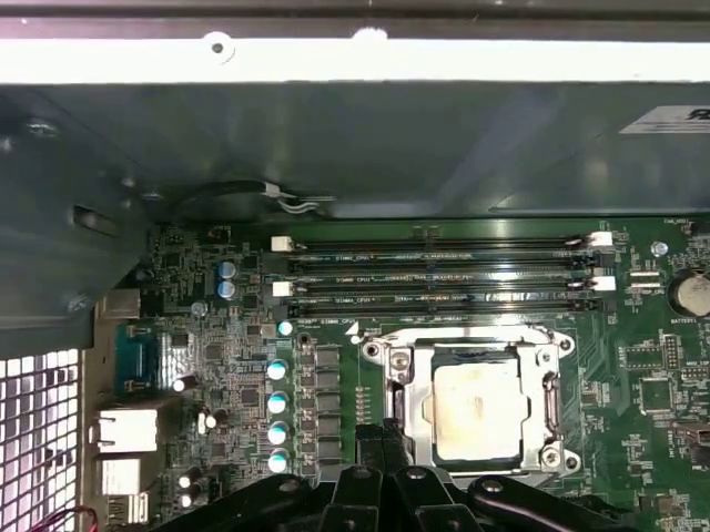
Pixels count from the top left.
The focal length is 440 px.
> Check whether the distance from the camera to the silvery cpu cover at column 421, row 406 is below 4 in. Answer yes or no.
no
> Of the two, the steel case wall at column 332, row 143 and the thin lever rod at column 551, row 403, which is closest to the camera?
steel case wall
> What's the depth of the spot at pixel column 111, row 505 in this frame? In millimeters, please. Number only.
185
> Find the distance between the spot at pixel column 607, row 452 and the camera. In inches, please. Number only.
8
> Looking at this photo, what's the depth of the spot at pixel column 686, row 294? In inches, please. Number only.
8
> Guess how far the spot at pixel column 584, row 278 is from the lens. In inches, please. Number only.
8
